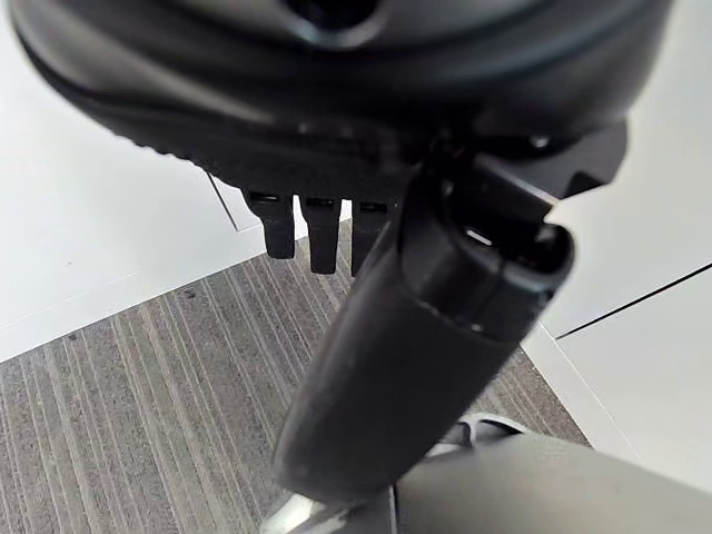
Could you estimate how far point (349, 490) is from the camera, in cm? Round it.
approximately 8 centimetres
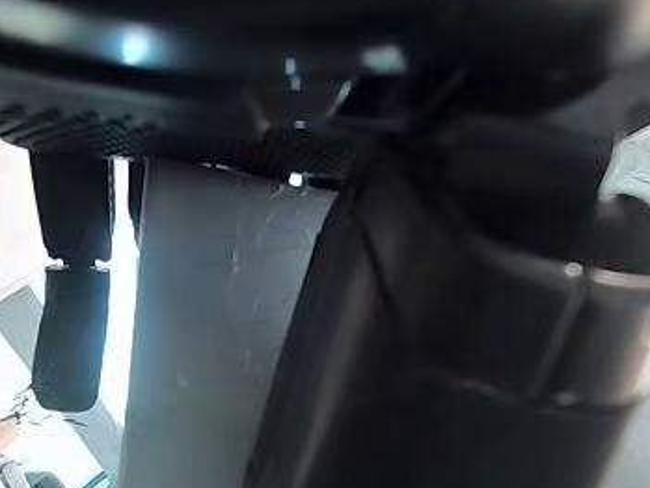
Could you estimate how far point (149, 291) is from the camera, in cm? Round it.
approximately 8 centimetres
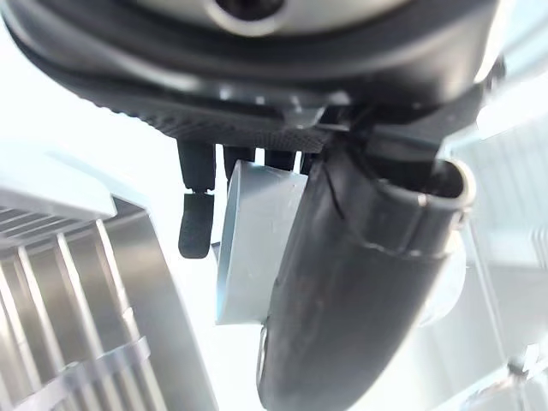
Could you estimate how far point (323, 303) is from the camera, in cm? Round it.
approximately 6 centimetres
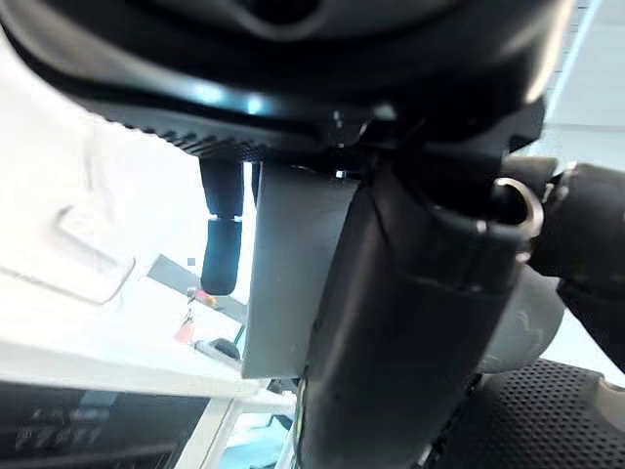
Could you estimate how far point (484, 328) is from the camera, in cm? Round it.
approximately 6 centimetres
